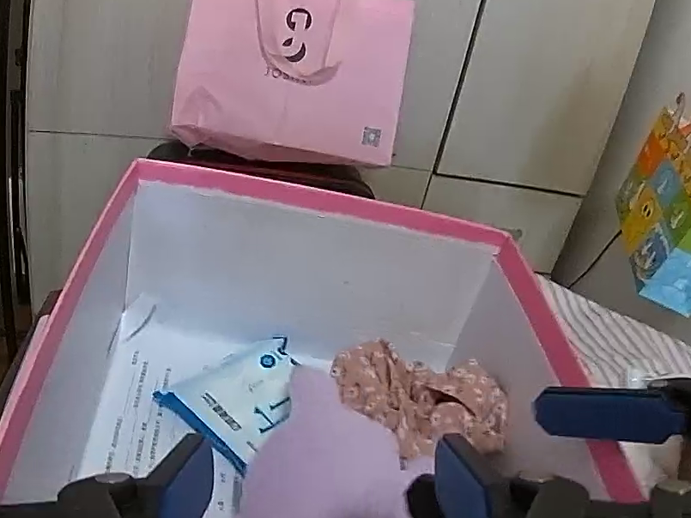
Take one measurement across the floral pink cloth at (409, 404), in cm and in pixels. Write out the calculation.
Actual span ≈ 8.5 cm
Endpoints: (335, 386), (507, 428)
Span in pixels = √((507 - 335)² + (428 - 386)²) = 177 px
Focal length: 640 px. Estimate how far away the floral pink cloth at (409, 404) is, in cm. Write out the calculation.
Distance from the camera = focal length × actual span / span in pixels = 640 × 8.5 / 177 = 30.7 cm
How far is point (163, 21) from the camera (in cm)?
87.4
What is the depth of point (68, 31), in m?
0.852
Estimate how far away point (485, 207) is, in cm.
117.9
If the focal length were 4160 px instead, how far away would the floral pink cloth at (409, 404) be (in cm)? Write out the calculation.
Distance from the camera = focal length × actual span / span in pixels = 4160 × 8.5 / 177 = 199.8 cm
